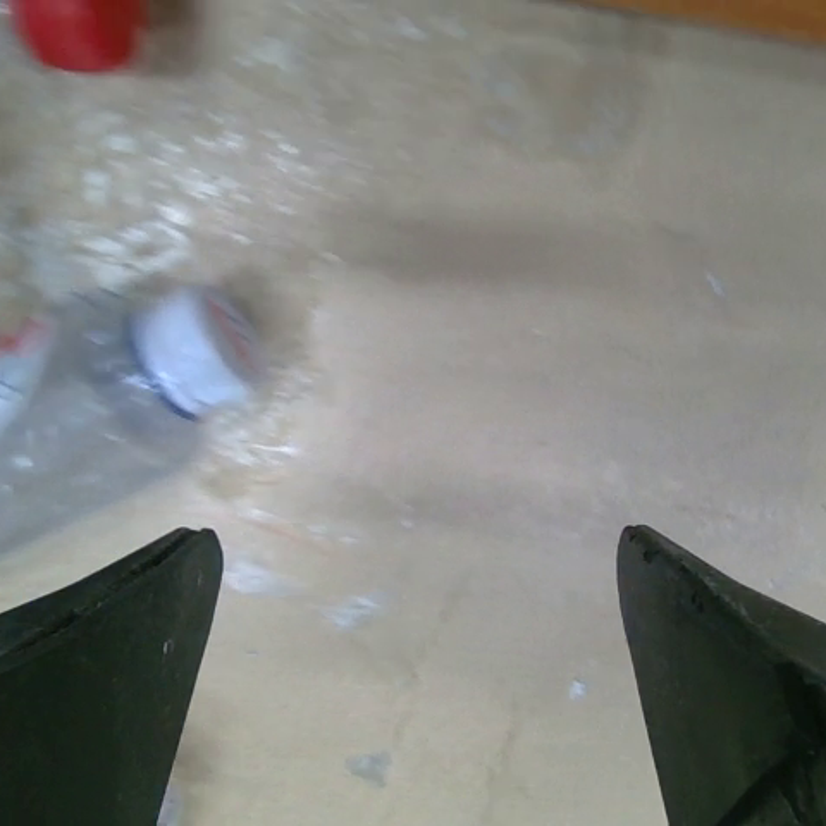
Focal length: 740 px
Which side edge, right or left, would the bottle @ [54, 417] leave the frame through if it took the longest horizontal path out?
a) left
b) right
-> b
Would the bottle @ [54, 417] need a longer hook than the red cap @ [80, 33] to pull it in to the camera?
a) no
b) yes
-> b
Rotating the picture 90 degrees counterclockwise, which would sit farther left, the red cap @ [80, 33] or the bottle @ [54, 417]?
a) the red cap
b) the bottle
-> a
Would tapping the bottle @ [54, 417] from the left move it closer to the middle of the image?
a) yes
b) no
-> a
